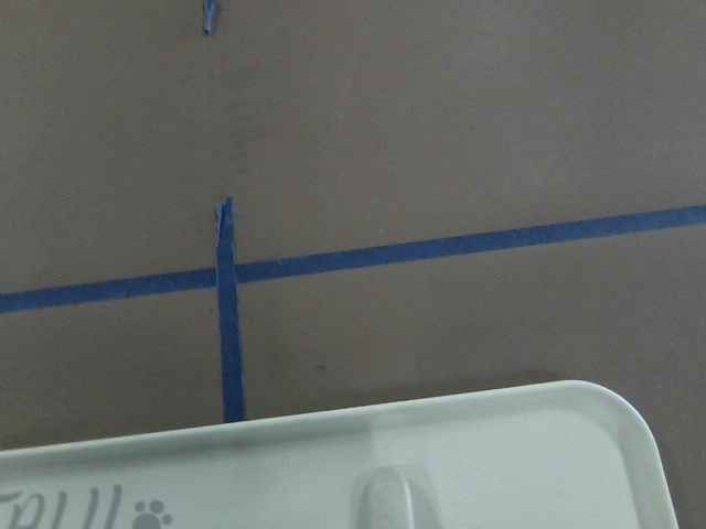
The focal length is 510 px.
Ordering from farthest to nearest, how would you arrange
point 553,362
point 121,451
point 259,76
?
point 259,76 → point 553,362 → point 121,451

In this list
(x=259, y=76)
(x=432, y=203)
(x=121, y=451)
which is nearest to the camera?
(x=121, y=451)

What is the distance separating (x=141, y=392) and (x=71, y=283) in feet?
0.215

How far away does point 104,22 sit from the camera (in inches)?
11.59

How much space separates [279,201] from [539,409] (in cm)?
15.9

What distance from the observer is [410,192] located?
10.40 inches

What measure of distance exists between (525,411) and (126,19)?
0.990 ft

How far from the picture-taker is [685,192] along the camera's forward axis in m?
0.265

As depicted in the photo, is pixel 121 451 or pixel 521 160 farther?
pixel 521 160

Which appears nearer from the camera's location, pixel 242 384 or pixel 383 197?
pixel 242 384

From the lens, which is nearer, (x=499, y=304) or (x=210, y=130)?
(x=499, y=304)

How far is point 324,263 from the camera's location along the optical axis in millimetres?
252

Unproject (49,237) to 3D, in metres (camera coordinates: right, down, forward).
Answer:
(-0.152, -0.015, 0.255)

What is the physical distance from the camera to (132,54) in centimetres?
28.8

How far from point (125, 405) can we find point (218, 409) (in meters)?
0.043

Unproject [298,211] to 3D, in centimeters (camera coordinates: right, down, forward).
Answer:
(-2.8, -2.9, 26.1)

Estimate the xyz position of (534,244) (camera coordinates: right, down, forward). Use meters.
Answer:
(0.090, -0.012, 0.256)

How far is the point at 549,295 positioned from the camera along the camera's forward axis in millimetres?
248

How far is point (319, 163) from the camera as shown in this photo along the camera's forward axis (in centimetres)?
26.9

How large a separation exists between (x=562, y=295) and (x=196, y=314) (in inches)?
6.92

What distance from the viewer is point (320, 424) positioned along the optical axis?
8.78 inches

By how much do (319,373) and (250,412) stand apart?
3.5cm

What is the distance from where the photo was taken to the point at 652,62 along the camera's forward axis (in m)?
0.289
